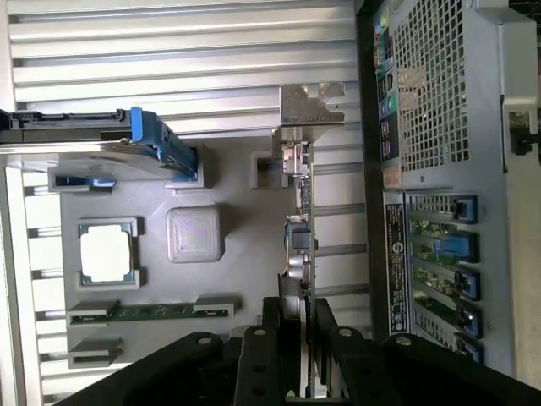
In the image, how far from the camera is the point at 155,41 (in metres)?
0.31

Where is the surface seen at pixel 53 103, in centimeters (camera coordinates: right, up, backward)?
(-20.5, 9.8, -31.3)

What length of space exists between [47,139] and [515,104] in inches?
8.38

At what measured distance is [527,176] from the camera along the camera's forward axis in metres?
0.15

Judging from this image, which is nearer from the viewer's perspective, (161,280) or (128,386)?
(128,386)

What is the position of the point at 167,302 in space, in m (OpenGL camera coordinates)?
(-0.094, -0.088, -0.307)

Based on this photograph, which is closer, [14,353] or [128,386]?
[128,386]

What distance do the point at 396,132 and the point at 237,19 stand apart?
0.18 meters

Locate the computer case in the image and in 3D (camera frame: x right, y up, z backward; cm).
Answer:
(423, 84), at (10.3, 8.2, -22.1)

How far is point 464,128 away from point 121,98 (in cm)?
28.8

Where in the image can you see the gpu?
[303, 211]

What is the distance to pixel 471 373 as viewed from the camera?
0.08m

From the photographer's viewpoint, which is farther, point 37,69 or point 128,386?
point 37,69

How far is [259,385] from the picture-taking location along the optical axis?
0.253 ft

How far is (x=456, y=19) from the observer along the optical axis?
17.9cm

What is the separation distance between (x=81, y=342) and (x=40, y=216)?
0.12 m

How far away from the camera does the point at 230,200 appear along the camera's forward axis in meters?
0.31

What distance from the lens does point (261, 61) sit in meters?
0.32

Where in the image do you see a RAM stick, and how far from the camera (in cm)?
[152,313], 29.8 cm

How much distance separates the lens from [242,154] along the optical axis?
311 millimetres
